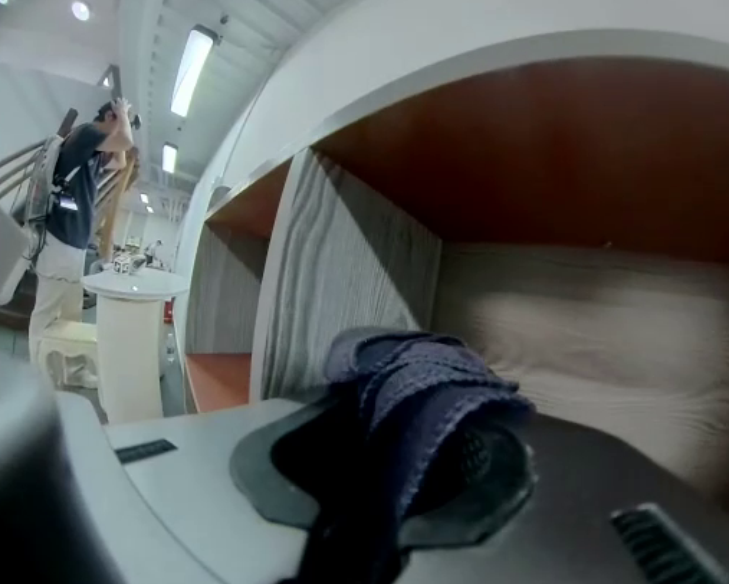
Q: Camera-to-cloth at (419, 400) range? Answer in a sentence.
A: From the viewpoint of this photo, the cloth at (419, 400) is 8.0 cm away.
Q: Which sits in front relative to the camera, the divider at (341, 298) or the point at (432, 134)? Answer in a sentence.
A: In this photo, of the divider at (341, 298) and the point at (432, 134), the one closer to the camera is the point at (432, 134).
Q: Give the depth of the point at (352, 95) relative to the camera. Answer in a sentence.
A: The point at (352, 95) appears at a camera distance of 31.4 cm.
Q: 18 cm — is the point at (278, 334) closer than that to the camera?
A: Yes.
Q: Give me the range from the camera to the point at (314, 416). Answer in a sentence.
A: The distance between the camera and the point at (314, 416) comes out to 7.6 cm.
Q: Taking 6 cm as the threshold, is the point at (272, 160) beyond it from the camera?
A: Yes.
